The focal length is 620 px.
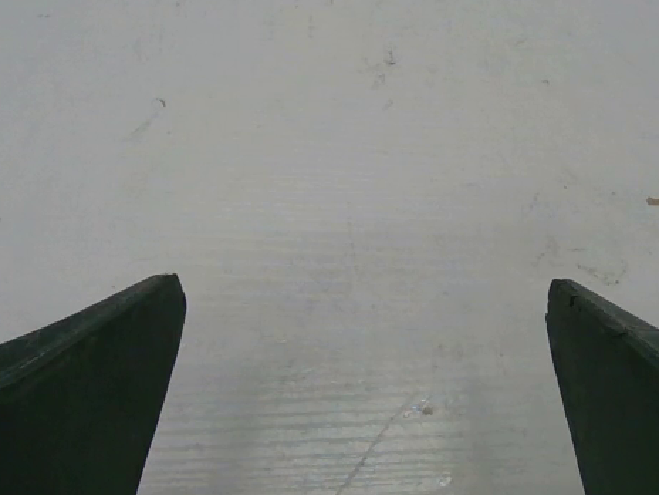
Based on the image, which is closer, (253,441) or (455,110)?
(253,441)

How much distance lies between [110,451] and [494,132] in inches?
7.26

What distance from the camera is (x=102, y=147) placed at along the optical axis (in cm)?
24.4

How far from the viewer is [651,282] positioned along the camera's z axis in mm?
213

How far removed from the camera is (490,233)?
0.223 metres

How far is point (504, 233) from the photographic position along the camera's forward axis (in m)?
0.223

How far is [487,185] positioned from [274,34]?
0.115 m

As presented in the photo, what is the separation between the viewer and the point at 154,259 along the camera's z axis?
0.223 m

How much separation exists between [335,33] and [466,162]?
0.279 feet

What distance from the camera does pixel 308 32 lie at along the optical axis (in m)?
0.267

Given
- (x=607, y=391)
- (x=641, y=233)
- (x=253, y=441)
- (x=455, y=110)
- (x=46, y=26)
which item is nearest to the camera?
(x=607, y=391)

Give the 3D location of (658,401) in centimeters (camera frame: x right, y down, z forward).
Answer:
(4.8, 2.2, 8.6)

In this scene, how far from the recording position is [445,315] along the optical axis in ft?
0.691

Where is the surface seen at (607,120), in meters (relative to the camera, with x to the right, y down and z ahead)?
(0.115, -0.053, 0.243)

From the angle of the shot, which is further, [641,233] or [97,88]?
[97,88]

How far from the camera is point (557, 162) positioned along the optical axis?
9.25 inches

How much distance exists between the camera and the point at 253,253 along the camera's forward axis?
0.223 meters

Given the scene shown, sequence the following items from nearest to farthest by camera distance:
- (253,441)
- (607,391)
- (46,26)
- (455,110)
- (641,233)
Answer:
(607,391) < (253,441) < (641,233) < (455,110) < (46,26)

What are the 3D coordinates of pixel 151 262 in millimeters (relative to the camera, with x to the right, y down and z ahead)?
(-62, 5, 223)

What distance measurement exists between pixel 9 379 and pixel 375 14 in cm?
22.8

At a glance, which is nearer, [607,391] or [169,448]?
[607,391]

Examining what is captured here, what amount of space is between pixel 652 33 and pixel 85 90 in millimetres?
248
